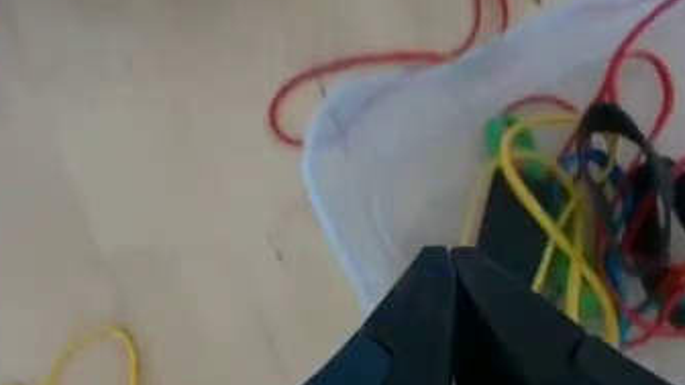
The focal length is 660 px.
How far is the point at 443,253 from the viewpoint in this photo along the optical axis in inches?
4.06

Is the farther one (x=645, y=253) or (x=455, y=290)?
(x=645, y=253)

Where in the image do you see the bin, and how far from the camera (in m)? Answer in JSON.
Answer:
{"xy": [382, 123], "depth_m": 0.240}

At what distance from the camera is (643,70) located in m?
0.232

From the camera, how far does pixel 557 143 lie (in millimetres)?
229

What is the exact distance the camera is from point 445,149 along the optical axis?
0.236 m

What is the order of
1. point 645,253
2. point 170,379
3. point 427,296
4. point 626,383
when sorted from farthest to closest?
point 170,379 → point 645,253 → point 427,296 → point 626,383

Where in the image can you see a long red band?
(408,58)

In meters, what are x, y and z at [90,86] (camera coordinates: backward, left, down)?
(-0.253, 0.096, -0.041)

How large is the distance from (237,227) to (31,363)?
0.088 m

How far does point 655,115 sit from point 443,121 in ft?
0.247

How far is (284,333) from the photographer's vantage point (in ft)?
0.767

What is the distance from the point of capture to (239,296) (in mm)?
237

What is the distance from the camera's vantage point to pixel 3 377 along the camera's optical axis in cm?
24.1

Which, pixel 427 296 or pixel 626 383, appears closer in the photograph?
pixel 626 383

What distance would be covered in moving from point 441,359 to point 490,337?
10mm

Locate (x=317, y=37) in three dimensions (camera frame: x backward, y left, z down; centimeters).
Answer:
(-24.7, 0.9, -5.8)

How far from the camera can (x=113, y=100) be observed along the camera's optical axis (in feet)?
0.824

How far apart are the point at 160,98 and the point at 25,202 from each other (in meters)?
0.063
